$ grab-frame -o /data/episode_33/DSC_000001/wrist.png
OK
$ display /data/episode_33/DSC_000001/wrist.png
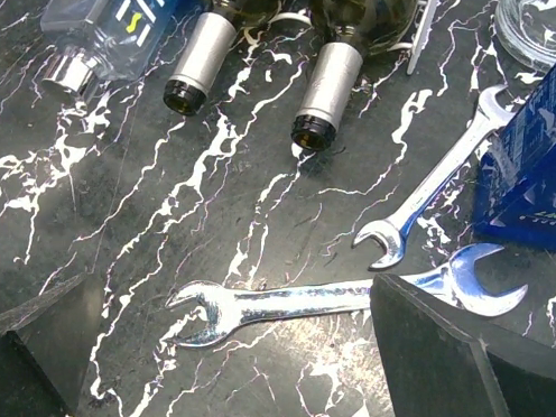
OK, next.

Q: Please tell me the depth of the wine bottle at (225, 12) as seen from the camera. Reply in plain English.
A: Judging by eye, the wine bottle at (225, 12) is 13.5 in from the camera.
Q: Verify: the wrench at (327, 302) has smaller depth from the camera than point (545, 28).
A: Yes
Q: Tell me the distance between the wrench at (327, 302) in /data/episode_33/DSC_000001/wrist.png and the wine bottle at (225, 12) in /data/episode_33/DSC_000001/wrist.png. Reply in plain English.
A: Going straight from the wrench at (327, 302) in /data/episode_33/DSC_000001/wrist.png to the wine bottle at (225, 12) in /data/episode_33/DSC_000001/wrist.png covers 8.3 in.
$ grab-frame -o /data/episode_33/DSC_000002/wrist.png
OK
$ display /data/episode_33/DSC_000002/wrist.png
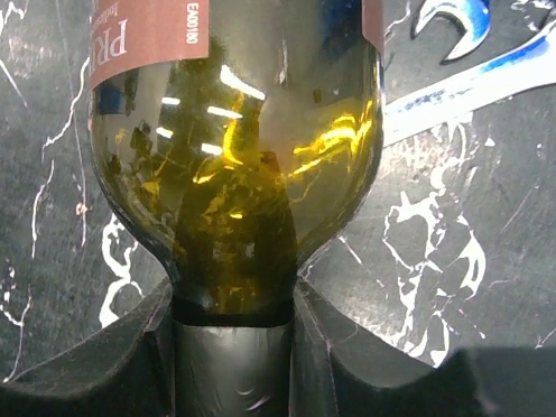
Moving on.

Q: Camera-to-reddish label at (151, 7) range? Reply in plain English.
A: The range from the camera to the reddish label at (151, 7) is 3.7 in.
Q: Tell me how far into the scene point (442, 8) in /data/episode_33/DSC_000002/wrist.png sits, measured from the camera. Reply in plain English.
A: Seen from the camera, point (442, 8) in /data/episode_33/DSC_000002/wrist.png lies at a depth of 9.2 in.
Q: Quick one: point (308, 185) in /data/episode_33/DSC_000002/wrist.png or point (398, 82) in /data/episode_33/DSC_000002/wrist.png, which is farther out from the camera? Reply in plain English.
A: Given point (398, 82) in /data/episode_33/DSC_000002/wrist.png and point (308, 185) in /data/episode_33/DSC_000002/wrist.png, the farther one from the lens is point (398, 82) in /data/episode_33/DSC_000002/wrist.png.
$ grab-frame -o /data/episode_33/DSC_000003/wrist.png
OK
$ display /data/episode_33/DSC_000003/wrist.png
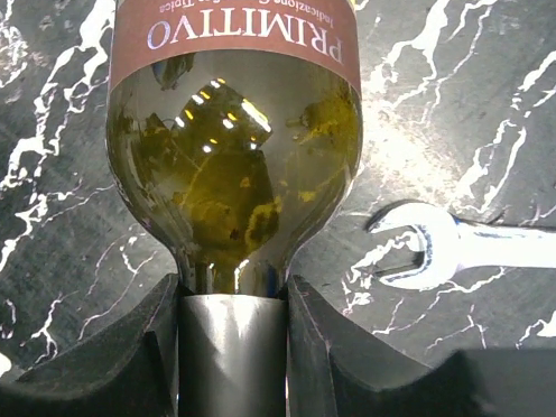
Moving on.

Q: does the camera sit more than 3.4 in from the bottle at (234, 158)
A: Yes
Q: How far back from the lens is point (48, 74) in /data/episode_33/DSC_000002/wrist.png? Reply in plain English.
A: In camera coordinates, point (48, 74) in /data/episode_33/DSC_000002/wrist.png has a depth of 9.7 in.
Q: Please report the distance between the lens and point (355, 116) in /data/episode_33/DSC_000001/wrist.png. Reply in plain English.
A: The estimated depth of point (355, 116) in /data/episode_33/DSC_000001/wrist.png from the camera is 14.5 in.
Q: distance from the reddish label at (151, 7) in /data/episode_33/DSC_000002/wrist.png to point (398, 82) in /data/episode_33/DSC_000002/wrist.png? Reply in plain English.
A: distance from the reddish label at (151, 7) in /data/episode_33/DSC_000002/wrist.png to point (398, 82) in /data/episode_33/DSC_000002/wrist.png is roughly 6.6 in
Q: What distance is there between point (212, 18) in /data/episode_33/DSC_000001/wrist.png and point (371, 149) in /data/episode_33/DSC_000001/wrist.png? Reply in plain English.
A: distance from point (212, 18) in /data/episode_33/DSC_000001/wrist.png to point (371, 149) in /data/episode_33/DSC_000001/wrist.png is roughly 5.7 in
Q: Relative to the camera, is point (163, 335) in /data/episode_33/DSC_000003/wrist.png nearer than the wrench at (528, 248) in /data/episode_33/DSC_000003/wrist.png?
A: Yes
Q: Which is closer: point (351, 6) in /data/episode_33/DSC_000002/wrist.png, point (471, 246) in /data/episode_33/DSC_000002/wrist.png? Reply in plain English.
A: Looking at point (351, 6) in /data/episode_33/DSC_000002/wrist.png and point (471, 246) in /data/episode_33/DSC_000002/wrist.png, what sits nearer the lens is point (351, 6) in /data/episode_33/DSC_000002/wrist.png.
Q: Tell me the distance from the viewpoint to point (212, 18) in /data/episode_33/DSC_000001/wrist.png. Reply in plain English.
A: The camera's distance to point (212, 18) in /data/episode_33/DSC_000001/wrist.png comes out to 13.2 in.
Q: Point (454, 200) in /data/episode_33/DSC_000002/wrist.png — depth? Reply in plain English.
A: In camera coordinates, point (454, 200) in /data/episode_33/DSC_000002/wrist.png has a depth of 9.4 in.
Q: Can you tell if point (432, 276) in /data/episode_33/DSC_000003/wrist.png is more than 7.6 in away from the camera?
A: Yes
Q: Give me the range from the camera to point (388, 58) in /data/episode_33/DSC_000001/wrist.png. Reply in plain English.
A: Measured from the camera, point (388, 58) in /data/episode_33/DSC_000001/wrist.png is 15.2 in away.
